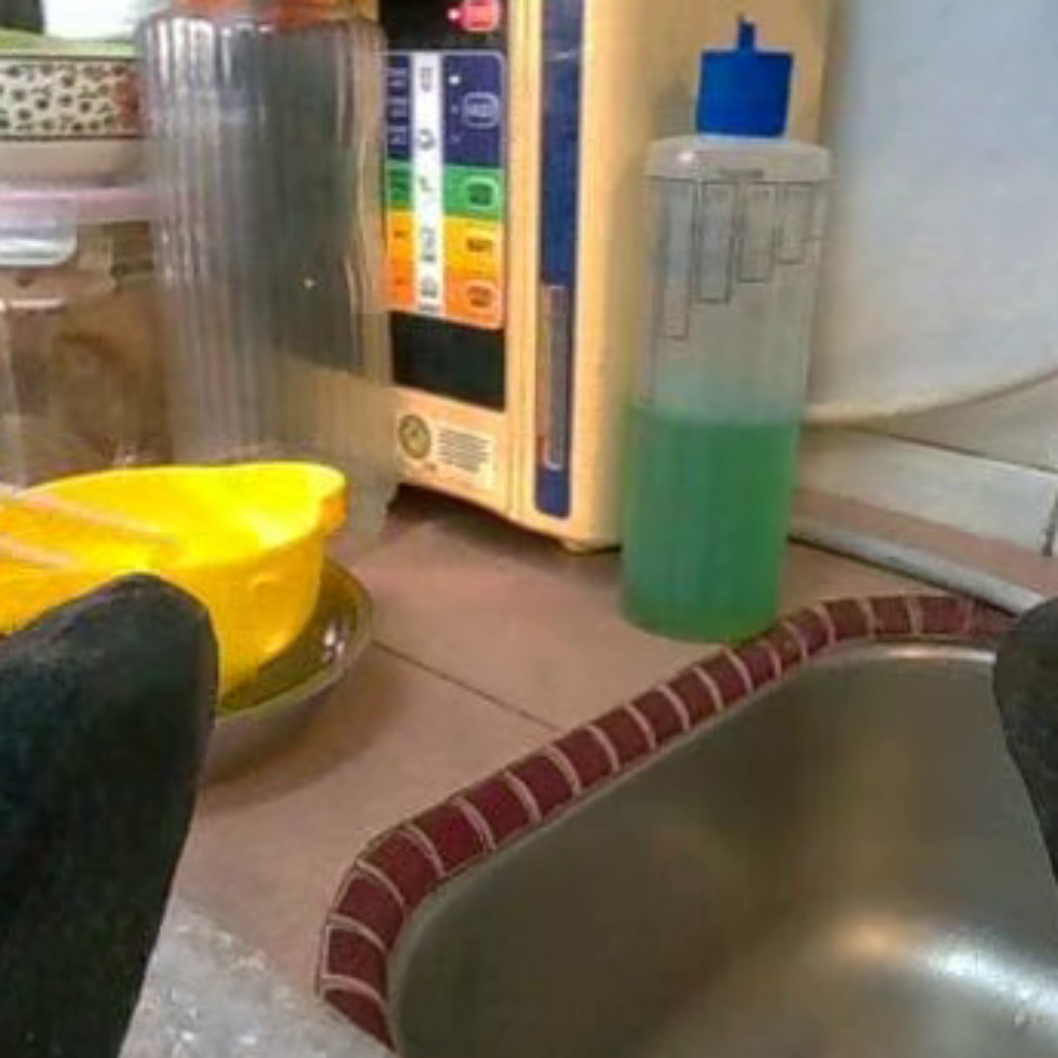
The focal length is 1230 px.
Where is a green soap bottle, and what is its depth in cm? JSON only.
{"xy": [711, 352], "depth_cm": 40.3}
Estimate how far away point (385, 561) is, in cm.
50.5
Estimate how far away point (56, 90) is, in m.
0.46
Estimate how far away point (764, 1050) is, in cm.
45.4
